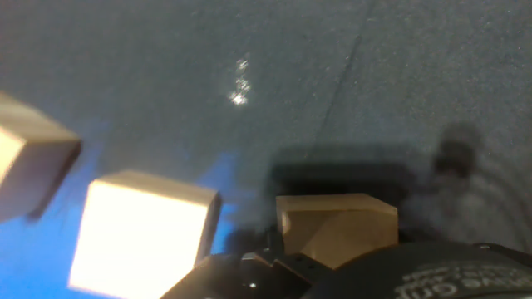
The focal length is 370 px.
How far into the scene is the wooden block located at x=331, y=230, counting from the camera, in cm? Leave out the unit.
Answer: 18.1
